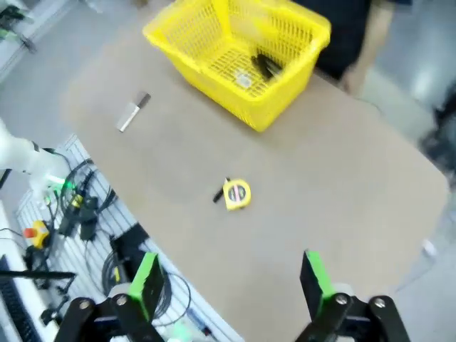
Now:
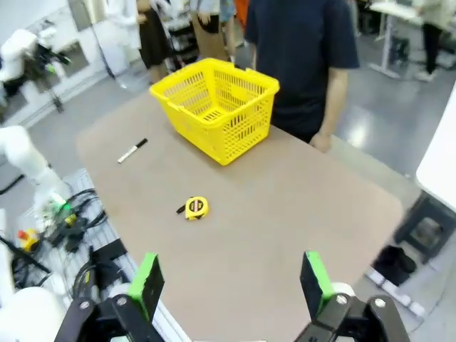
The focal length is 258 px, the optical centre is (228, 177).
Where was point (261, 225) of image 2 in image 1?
[314, 211]
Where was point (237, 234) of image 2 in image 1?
[289, 224]
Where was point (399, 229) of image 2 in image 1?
hidden
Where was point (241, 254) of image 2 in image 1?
[296, 248]
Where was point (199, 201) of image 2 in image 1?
[239, 188]
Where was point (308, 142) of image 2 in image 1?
[340, 79]
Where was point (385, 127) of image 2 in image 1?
[394, 43]
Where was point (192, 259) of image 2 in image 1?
[242, 258]
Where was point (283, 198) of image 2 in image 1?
[334, 175]
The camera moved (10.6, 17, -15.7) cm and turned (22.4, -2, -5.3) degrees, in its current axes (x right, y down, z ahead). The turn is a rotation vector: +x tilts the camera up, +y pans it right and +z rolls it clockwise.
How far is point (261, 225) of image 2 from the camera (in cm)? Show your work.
Same point in image 1: (314, 211)
Lens distortion: small
Corrected for the turn = (314, 211) rotated by (-22.4, 2, 5.3) degrees = (329, 337)
Parallax in y = 337 - 225 = 112 px
Pixels from centre = 337 - 177 = 160 px
Depth = (focal length * move down - pixels from centre * move ahead) / parallax = (258 * 17 - 160 * (-15.7)) / 112 = (4386 - (-2512)) / 112 = 6898 / 112 = 61.6 cm
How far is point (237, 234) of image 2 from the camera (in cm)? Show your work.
Same point in image 1: (289, 224)
Lens distortion: small
Corrected for the turn = (289, 224) rotated by (-22.4, 2, 5.3) degrees = (300, 351)
Parallax in y = 351 - 234 = 117 px
Pixels from centre = 351 - 177 = 174 px
Depth = (focal length * move down - pixels from centre * move ahead) / parallax = (258 * 17 - 174 * (-15.7)) / 117 = (4386 - (-2731.8)) / 117 = 7117.8 / 117 = 60.8 cm
